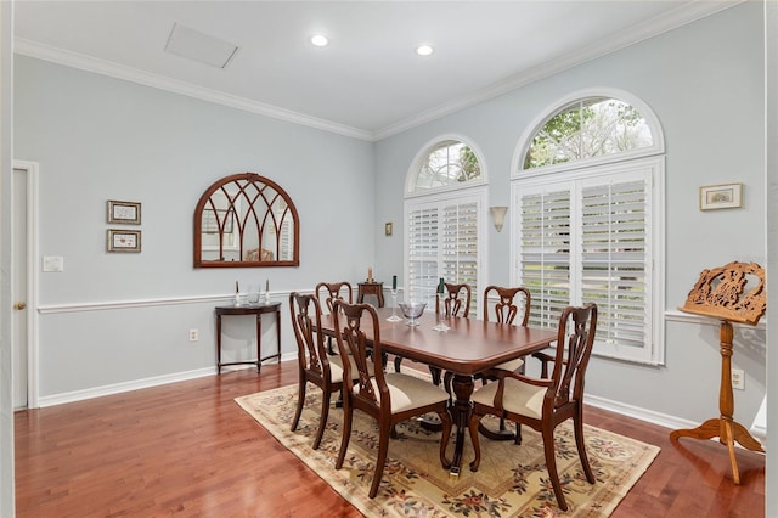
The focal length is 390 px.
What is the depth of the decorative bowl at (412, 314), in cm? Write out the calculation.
Opposite edges: (398, 304), (427, 304)
Real size ~ 21.2 cm
Size in pixels = 427 - 398 = 29 px
Depth = focal length * real size / size in pixels = 390 * 21.2 / 29 = 285.1 cm
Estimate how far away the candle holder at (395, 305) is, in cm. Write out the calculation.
Opposite edges: (396, 289), (392, 322)
Real size ~ 28.1 cm
Size in pixels = sqrt((396 - 392)**2 + (322 - 289)**2) = 33 px
Depth = focal length * real size / size in pixels = 390 * 28.1 / 33 = 332.1 cm
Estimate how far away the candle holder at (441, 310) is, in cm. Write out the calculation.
Opposite edges: (444, 294), (440, 331)
Real size ~ 27.6 cm
Size in pixels = sqrt((444 - 440)**2 + (331 - 294)**2) = 37 px
Depth = focal length * real size / size in pixels = 390 * 27.6 / 37 = 290.9 cm
